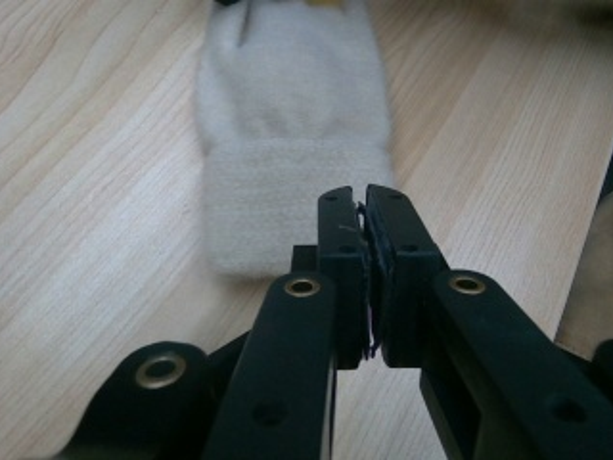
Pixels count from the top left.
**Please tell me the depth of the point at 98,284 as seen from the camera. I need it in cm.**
Roughly 15.5 cm

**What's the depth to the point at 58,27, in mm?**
Roughly 204 mm

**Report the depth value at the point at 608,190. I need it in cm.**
Roughly 22.9 cm

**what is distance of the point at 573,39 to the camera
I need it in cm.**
Roughly 24.1 cm

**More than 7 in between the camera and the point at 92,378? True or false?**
False

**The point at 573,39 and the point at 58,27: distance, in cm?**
Roughly 28.3 cm

